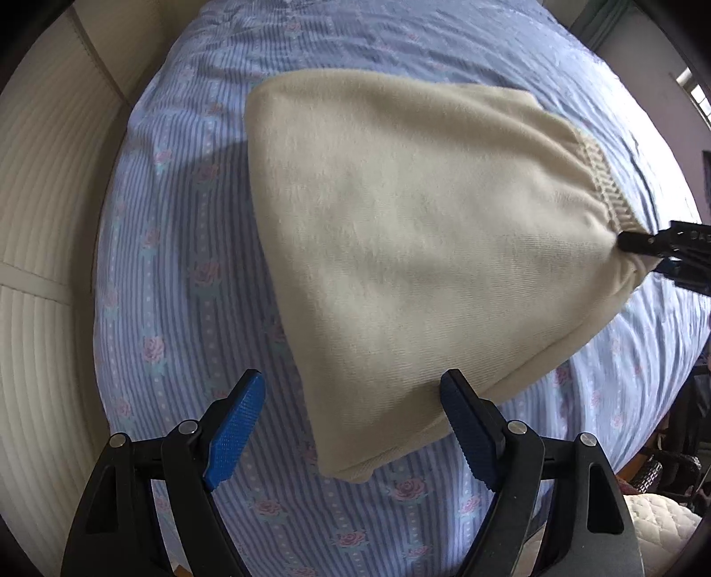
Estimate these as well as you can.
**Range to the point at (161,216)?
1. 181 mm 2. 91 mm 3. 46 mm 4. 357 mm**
1. 181 mm

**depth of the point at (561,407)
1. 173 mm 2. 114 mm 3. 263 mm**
1. 173 mm

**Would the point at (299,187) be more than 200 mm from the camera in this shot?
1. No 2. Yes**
1. No

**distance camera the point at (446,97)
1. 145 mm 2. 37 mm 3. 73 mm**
1. 145 mm

